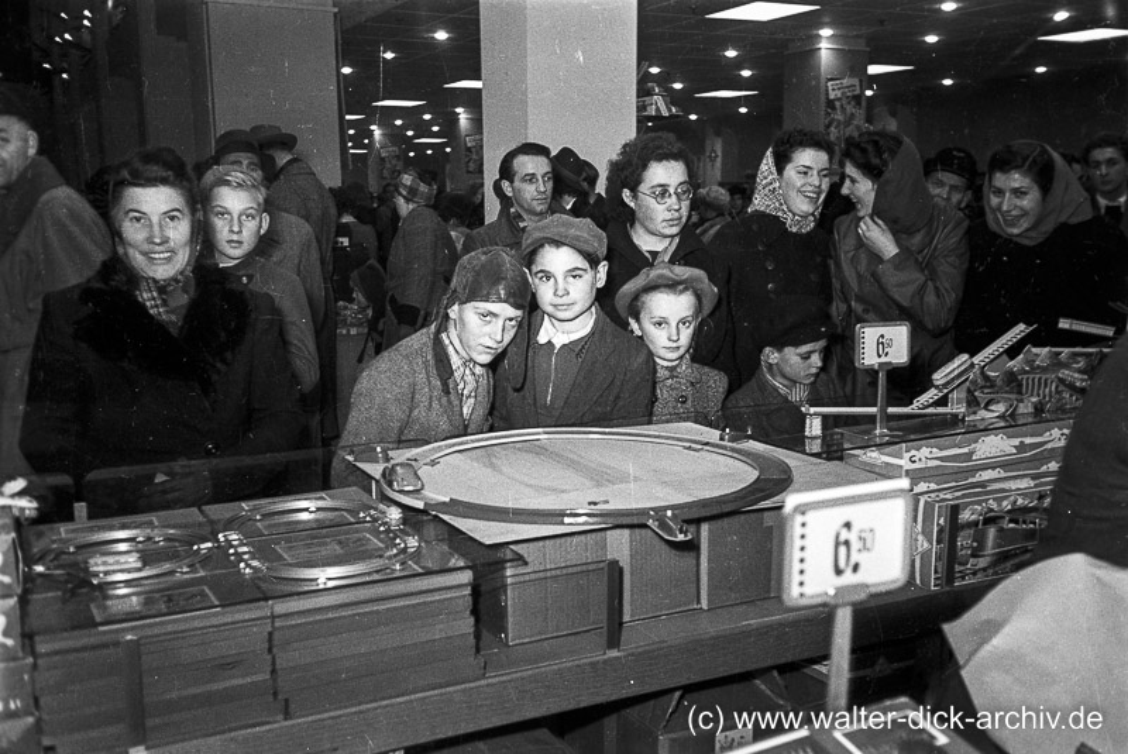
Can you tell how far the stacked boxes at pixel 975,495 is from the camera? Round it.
I'd estimate 2.9 m.
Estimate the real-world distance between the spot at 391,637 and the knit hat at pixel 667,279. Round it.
The distance is about 1.4 m.
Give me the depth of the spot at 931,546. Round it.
2.7 m or so.
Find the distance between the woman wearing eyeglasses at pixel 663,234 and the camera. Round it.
It's about 3.5 m away.
